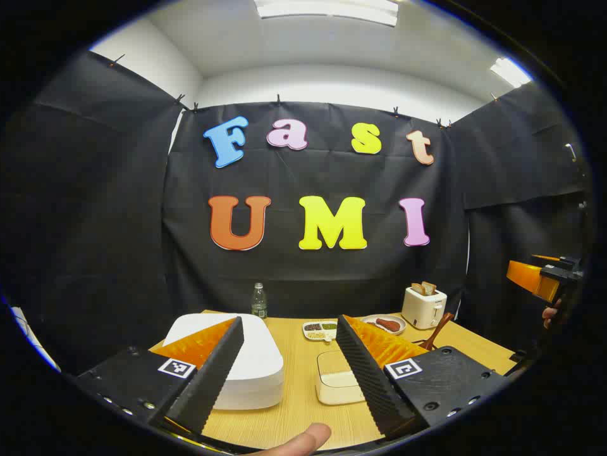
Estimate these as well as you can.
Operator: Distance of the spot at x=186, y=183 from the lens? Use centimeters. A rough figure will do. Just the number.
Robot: 93
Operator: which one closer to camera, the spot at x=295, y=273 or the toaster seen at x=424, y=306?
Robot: toaster seen at x=424, y=306
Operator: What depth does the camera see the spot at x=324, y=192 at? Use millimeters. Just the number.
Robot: 976
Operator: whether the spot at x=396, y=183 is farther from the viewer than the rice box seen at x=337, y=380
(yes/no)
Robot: Yes.
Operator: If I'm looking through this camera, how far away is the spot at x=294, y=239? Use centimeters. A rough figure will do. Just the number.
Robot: 94
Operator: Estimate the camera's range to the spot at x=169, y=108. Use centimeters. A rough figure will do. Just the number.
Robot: 80
